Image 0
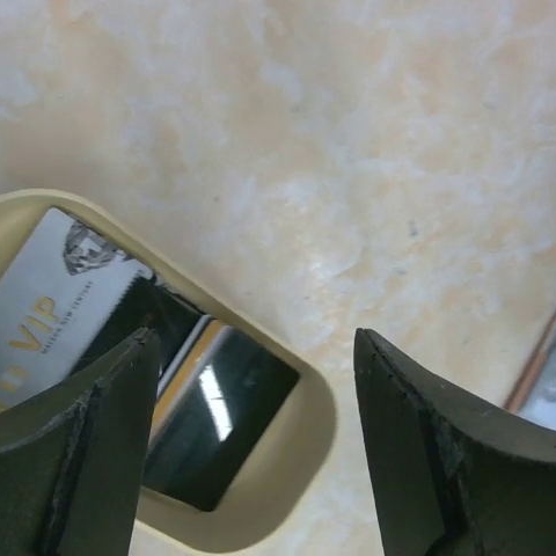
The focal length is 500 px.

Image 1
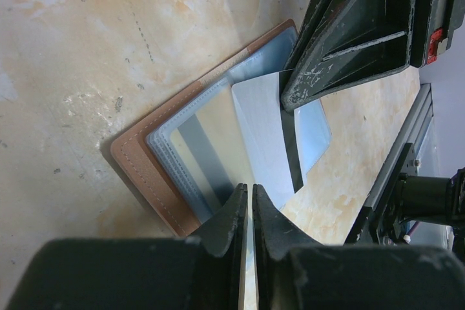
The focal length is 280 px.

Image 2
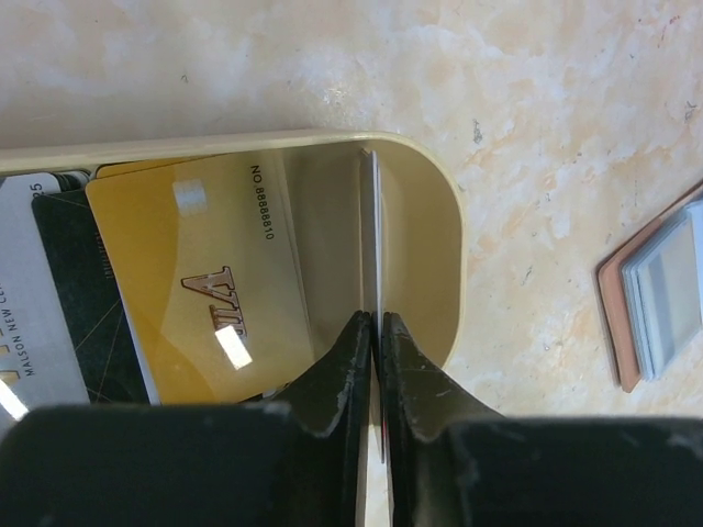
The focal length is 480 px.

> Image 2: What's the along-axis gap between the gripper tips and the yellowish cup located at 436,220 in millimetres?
32 millimetres
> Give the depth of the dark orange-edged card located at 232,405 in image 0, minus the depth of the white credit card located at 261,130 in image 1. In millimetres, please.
85 millimetres
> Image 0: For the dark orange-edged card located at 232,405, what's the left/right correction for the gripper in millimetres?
left: 12 millimetres
